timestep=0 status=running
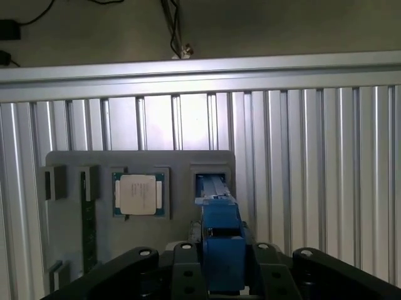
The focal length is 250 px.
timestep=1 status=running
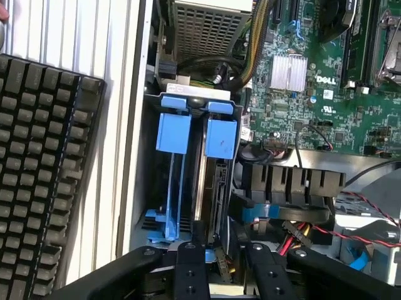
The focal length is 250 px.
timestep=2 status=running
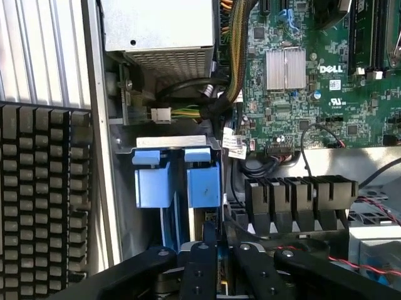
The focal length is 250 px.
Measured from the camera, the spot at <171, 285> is 9.6 cm away.
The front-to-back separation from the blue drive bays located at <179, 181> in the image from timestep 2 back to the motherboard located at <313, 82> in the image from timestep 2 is 8.8 cm.
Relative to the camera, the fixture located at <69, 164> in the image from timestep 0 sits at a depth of 26.5 cm.
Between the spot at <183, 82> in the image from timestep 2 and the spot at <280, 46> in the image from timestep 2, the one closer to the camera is the spot at <183, 82> in the image from timestep 2.
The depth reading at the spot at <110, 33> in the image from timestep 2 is 14.0 cm.
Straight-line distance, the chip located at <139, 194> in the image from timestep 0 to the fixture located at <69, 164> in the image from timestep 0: 8.6 cm.
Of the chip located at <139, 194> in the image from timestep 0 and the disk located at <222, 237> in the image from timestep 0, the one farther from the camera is the chip.
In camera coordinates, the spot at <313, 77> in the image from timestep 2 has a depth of 28.3 cm.
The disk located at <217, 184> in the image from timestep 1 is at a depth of 18.3 cm.
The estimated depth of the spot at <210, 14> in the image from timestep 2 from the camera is 13.8 cm.
